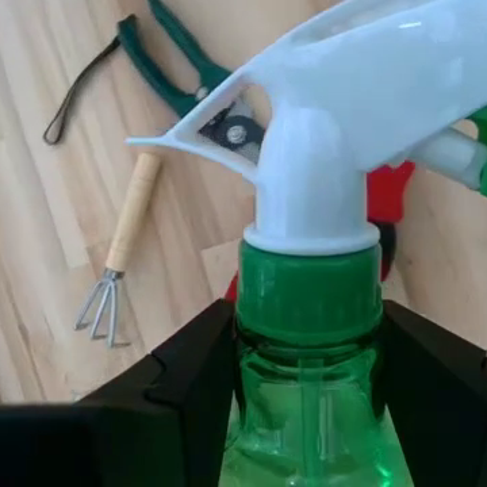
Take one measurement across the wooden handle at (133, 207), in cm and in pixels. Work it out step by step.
True size ~ 9.0 cm
Endpoints: (114, 269), (151, 154)
Size in the image = sqrt((151 - 114)**2 + (269 - 154)**2) = 121 px
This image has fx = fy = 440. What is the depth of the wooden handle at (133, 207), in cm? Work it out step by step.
Distance from the camera = focal length * true size / size in the image = 440 * 9.0 / 121 = 32.7 cm
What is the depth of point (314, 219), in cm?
7.9
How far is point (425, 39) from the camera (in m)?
0.071
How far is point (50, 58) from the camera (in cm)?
35.0
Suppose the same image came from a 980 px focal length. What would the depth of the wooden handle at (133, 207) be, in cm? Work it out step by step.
Distance from the camera = focal length * true size / size in the image = 980 * 9.0 / 121 = 72.9 cm
